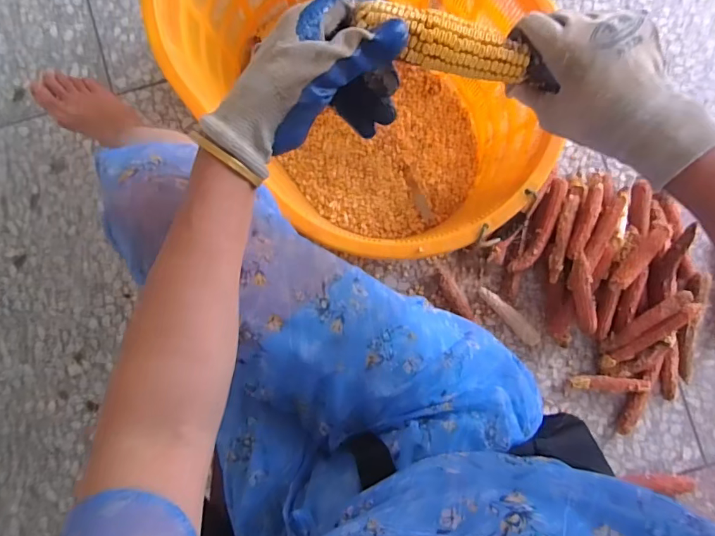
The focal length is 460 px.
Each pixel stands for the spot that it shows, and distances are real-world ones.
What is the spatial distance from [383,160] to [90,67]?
0.655m

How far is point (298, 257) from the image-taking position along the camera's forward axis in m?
0.403

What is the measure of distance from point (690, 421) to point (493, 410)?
728 millimetres

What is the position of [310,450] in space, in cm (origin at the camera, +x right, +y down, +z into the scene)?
(-4.7, 18.4, 46.0)

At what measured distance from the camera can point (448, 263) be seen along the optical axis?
3.023 feet

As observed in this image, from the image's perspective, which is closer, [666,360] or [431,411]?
[431,411]

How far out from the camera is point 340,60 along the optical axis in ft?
0.945

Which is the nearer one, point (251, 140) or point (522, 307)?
point (251, 140)

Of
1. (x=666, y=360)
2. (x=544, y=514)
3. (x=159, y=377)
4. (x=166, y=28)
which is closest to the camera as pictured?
(x=544, y=514)

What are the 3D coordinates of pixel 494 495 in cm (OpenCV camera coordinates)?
(8.1, 13.5, 27.0)

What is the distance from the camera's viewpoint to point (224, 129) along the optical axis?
0.288 metres

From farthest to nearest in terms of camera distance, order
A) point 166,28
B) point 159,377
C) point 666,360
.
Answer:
point 666,360 → point 166,28 → point 159,377

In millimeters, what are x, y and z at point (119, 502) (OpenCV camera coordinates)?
(-127, 125, 243)

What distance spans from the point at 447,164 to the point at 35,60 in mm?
890

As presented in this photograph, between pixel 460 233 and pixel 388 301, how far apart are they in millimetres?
222

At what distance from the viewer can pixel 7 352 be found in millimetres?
938

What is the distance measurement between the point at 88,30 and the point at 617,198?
1.121m

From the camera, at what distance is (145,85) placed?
0.955 meters

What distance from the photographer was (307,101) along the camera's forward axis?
29.6cm

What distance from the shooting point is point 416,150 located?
0.856 meters

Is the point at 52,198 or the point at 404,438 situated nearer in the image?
the point at 404,438

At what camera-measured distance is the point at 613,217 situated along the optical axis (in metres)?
0.844

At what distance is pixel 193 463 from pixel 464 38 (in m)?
0.332
